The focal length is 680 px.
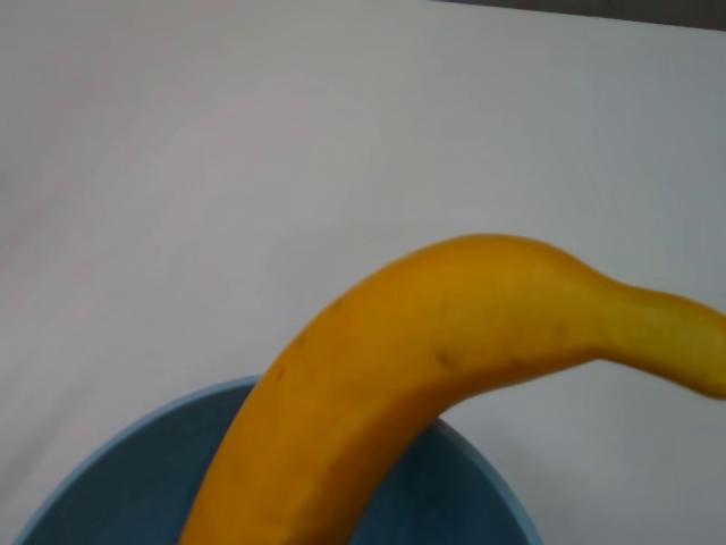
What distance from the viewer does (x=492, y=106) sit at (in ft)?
1.291

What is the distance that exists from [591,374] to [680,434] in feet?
0.124

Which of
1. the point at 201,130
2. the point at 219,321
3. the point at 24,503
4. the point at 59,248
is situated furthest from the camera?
the point at 201,130

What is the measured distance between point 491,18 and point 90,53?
11.08 inches

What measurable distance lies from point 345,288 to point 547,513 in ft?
0.436

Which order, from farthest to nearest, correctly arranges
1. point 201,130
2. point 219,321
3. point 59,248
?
point 201,130, point 59,248, point 219,321

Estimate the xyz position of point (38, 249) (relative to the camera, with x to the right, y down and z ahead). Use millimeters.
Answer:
(-176, -13, 367)

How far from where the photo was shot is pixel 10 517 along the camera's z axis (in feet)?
0.882

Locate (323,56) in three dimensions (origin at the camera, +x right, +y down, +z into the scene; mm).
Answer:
(-31, -142, 450)

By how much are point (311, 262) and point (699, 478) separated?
18.8 centimetres

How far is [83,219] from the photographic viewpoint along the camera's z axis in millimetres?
378

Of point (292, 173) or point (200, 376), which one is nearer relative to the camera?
point (200, 376)

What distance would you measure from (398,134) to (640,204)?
0.136 m

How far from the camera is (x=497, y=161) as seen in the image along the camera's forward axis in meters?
0.364

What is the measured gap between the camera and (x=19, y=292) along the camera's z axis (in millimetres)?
348

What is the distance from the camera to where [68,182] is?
402mm

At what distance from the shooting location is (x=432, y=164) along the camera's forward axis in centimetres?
37.0

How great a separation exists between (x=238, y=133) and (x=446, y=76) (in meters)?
0.130

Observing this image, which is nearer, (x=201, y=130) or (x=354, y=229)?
(x=354, y=229)

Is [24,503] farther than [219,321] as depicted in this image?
No

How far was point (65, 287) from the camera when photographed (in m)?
0.346

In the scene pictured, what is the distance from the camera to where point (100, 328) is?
325 mm

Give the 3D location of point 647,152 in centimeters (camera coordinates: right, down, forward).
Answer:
(14.1, -6.2, 35.2)
